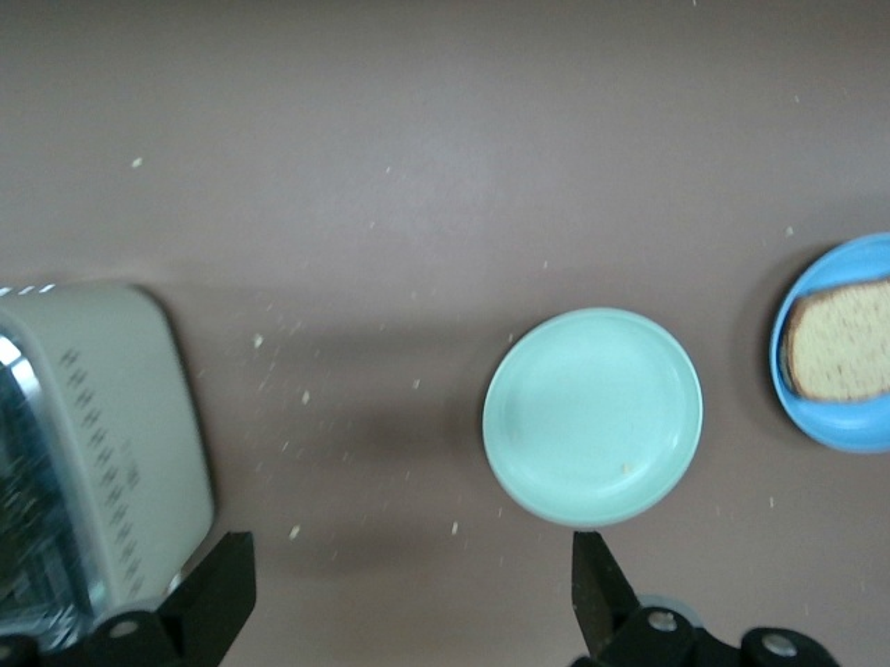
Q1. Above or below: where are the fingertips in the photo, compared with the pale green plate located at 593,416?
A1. below

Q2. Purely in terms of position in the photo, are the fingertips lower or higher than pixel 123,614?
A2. higher

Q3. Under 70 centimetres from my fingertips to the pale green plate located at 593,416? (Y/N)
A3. Y

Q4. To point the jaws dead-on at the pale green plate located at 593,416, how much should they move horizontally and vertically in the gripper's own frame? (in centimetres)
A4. 14.2 centimetres right and 3.7 centimetres down

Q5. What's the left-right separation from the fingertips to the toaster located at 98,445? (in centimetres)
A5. 21.0 centimetres left

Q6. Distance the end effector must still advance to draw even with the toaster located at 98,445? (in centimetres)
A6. 16.9 centimetres

